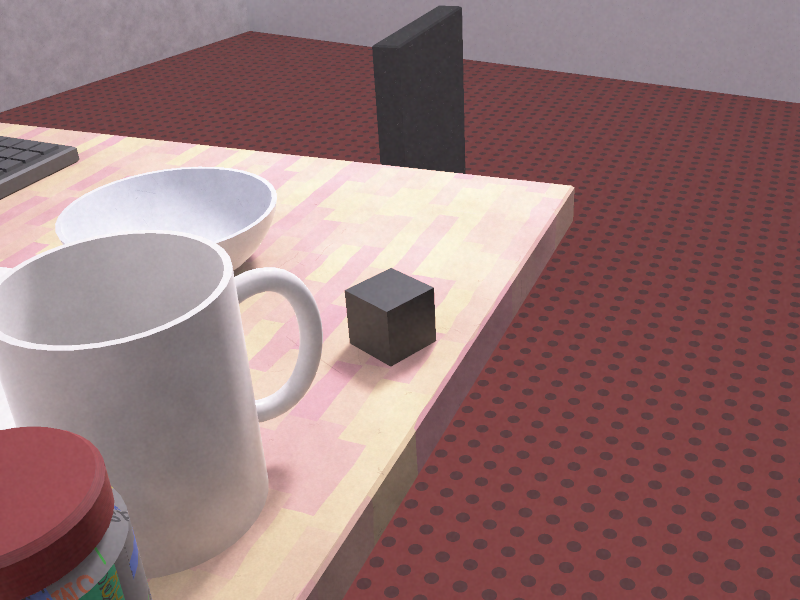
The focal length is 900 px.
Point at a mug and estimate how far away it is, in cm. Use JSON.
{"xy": [154, 381], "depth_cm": 30.1}
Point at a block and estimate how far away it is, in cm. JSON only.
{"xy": [391, 316], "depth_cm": 44.0}
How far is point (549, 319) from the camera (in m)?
2.058
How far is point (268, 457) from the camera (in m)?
0.397
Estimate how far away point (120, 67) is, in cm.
411.0
